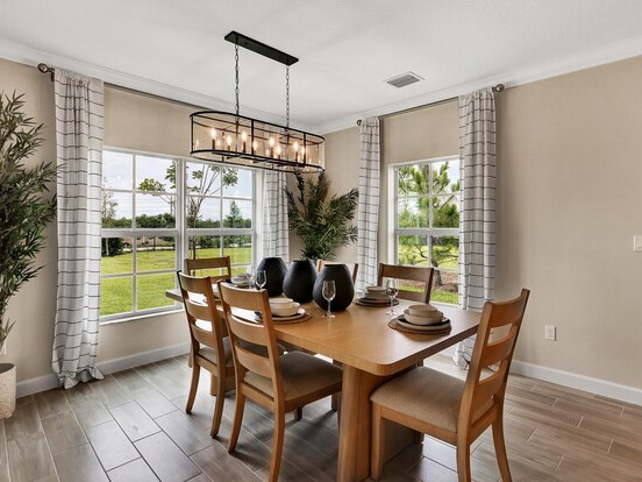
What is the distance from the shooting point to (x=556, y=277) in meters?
3.12

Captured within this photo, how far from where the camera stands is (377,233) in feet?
13.7

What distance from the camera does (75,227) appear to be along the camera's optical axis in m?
2.87

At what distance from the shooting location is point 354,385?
180 cm

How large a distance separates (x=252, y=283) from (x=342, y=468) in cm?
138

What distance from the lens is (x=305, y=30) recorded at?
99.6 inches

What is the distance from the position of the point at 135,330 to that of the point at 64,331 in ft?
2.02

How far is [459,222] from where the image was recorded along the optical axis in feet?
11.7

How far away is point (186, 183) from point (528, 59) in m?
3.27

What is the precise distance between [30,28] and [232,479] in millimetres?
3092

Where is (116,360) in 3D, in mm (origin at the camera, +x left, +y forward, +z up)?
(1833, 3259, -1069)

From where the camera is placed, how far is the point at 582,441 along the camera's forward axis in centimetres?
226

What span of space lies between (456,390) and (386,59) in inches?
97.2

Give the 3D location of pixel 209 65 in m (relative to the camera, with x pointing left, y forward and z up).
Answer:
(0.92, 3.04, 1.45)

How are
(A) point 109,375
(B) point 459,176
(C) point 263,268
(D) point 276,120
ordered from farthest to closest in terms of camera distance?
(D) point 276,120 → (B) point 459,176 → (A) point 109,375 → (C) point 263,268

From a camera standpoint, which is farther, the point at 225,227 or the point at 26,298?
the point at 225,227

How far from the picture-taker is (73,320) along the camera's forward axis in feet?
9.40

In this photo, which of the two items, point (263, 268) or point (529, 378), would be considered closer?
point (263, 268)

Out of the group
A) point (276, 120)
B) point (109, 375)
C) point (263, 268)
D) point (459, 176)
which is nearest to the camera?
point (263, 268)

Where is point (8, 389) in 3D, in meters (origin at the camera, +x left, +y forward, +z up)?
(2.13, 2.45, -1.01)

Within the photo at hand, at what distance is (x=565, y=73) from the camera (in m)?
3.03

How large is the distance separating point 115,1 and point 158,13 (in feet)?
0.79
